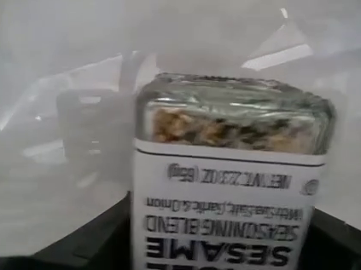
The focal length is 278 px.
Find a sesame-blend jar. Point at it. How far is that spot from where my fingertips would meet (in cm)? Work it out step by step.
Where the fingertips would meet: at (209, 201), depth ≈ 10.9 cm
Sesame-blend jar: at (229, 187), depth ≈ 6.7 cm
Ahead = object depth - fingertip depth = 6.7 - 10.9 = -4.2 cm
Right of the fingertips ≈ 0.1 cm
Down from the fingertips ≈ -1.1 cm
Distance = √(ahead² + right² + down²) = √((-4.2)² + 0.1² + (-1.1)²) = 4.3 cm
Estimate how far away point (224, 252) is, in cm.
7.2
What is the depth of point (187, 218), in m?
0.069
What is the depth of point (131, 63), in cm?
9.1
